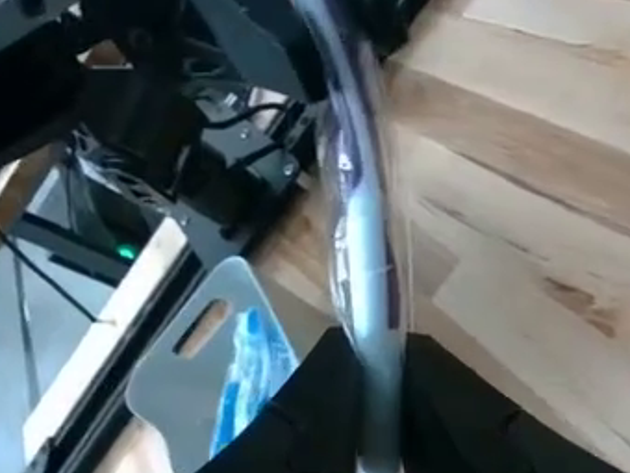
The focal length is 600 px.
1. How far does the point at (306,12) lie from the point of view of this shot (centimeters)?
9.4 centimeters
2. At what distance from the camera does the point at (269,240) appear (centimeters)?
53.5 centimeters
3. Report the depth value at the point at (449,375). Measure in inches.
3.3 inches
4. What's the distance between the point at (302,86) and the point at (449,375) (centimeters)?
5.1 centimeters
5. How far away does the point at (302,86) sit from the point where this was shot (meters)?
0.099 meters
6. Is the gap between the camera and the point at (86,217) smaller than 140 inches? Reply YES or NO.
YES
